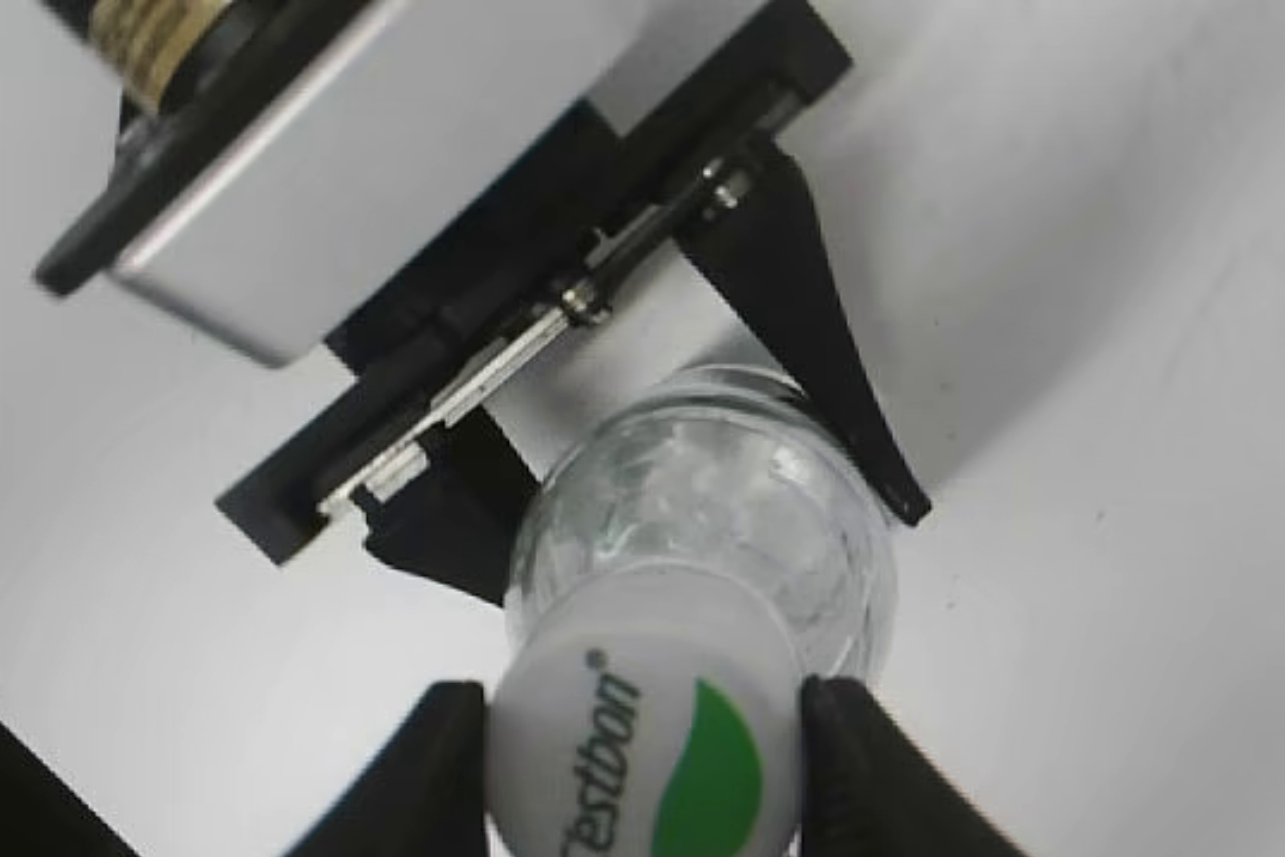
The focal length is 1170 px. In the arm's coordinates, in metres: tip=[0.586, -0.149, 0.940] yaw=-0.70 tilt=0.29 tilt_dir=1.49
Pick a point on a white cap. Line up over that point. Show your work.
White cap: at (642, 776)
Where the gripper would land: (648, 776)
Error right in the image ~ 0.002 m
Error up in the image ~ 0.008 m
Image right, in the arm's axes = (cos(yaw), sin(yaw)) = (cos(-0.70), sin(-0.70)) = (0.765, -0.644)
Image up, in the arm's axes = (-sin(yaw), cos(yaw)) = (0.644, 0.765)
Move = error right * image right + error up * image up = 0.002 * (0.765, -0.644) + 0.008 * (0.644, 0.765) = (0.007, 0.005) m
Goal = tip + move = (0.586, -0.149) + (0.007, 0.005) = (0.593, -0.144) m
Length of the move = sqrt(0.007**2 + 0.005**2) = 0.009 m
Lined up already (within 0.02 m)? 0.009 < 0.02, so yes
